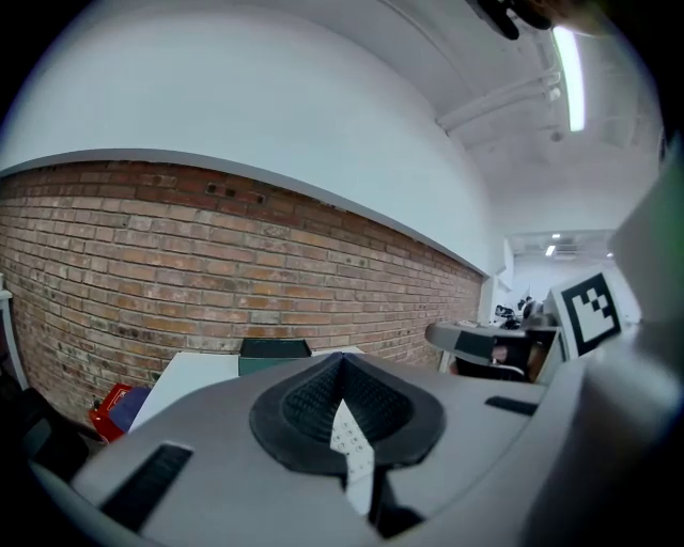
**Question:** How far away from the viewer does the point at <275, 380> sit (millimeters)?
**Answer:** 69 mm

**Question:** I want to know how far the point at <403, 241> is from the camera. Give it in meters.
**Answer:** 1.020 m

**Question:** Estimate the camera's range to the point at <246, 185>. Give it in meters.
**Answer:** 0.548 m

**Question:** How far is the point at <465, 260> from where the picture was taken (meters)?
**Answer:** 1.331 m

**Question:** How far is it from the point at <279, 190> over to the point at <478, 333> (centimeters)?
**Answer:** 75.2 cm

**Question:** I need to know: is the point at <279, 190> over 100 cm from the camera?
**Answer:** nope

